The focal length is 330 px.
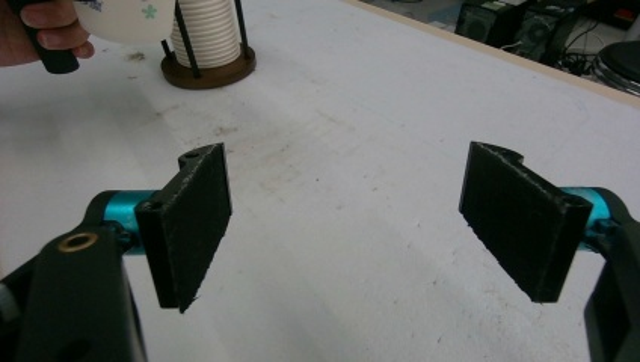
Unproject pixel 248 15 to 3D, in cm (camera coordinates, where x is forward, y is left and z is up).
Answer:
(50.8, 11.1, 25.7)

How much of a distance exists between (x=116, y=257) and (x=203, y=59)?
33.7 cm

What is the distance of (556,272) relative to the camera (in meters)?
0.075

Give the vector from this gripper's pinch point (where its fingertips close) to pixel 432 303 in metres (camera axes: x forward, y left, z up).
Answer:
(0.075, -0.056, -0.064)

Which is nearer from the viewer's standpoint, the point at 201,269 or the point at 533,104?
the point at 201,269

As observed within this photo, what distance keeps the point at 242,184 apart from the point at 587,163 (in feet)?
0.925

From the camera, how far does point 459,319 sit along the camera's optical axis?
181mm

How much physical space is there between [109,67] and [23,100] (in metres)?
0.093

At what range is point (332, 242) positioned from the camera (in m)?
0.216

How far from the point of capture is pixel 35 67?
1.286 feet

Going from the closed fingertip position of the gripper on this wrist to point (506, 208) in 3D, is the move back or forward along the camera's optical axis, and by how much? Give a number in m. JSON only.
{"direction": "back", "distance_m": 0.024}

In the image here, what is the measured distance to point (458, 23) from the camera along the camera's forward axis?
4.845 ft

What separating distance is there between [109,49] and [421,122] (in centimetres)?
40.7

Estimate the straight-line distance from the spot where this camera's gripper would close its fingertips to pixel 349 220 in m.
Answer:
0.118

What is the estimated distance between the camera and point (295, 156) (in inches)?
10.87

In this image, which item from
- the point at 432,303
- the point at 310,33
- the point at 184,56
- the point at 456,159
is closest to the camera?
the point at 432,303

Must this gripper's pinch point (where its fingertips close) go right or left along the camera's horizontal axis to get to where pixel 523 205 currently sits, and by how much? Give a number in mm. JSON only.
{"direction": "right", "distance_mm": 42}

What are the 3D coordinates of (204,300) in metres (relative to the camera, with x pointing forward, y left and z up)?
(0.188, 0.066, -0.069)

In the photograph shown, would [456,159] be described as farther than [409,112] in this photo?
No

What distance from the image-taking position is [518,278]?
0.277ft

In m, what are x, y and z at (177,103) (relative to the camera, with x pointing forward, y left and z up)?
(0.334, 0.145, 0.079)

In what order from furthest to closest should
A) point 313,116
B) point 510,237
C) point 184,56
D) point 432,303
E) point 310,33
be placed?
point 310,33
point 184,56
point 313,116
point 432,303
point 510,237

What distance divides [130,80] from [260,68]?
0.478ft

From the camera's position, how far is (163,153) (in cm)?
27.9

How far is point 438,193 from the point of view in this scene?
0.806 feet

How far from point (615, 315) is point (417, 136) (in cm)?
24.3

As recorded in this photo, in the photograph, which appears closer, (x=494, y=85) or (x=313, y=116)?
(x=313, y=116)
